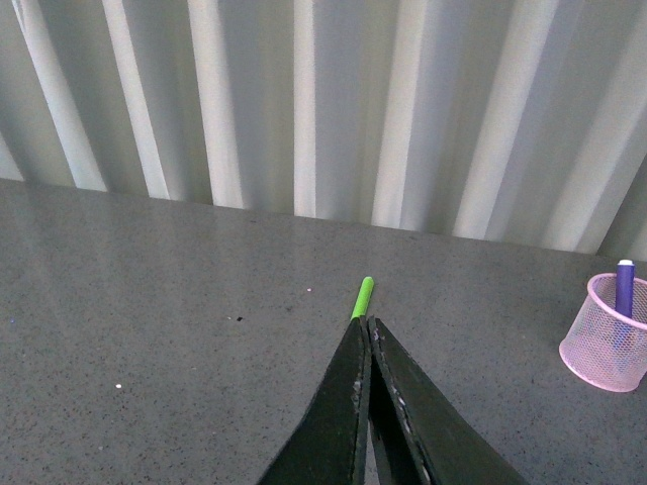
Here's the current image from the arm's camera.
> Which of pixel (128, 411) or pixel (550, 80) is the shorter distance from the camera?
pixel (128, 411)
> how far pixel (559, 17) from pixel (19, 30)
80 centimeters
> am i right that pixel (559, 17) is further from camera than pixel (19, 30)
no
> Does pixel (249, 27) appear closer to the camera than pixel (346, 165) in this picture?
yes
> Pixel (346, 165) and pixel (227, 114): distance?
21 centimeters
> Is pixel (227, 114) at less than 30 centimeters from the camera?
no
